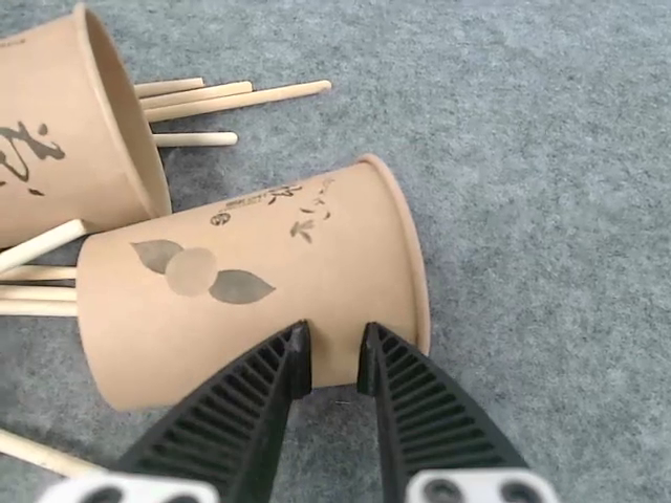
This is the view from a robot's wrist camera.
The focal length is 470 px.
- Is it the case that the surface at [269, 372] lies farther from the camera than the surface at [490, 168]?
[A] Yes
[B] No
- B
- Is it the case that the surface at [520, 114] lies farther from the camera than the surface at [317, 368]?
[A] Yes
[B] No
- A
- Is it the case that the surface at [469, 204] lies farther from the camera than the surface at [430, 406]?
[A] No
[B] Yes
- B
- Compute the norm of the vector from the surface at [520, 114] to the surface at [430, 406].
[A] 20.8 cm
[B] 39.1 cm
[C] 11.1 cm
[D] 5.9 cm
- A
